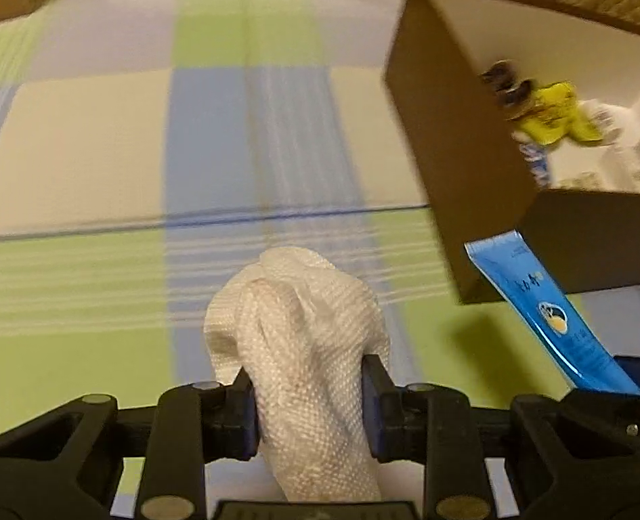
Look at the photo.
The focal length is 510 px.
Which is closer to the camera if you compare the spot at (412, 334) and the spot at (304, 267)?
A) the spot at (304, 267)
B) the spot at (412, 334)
A
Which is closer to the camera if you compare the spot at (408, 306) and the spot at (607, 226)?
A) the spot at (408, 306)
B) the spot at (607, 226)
B
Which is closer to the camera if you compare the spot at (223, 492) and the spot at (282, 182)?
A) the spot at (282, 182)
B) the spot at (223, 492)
B
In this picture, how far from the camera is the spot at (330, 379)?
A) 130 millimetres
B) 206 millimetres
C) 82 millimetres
A
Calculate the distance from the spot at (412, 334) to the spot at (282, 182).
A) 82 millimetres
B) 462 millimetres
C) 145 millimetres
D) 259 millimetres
C
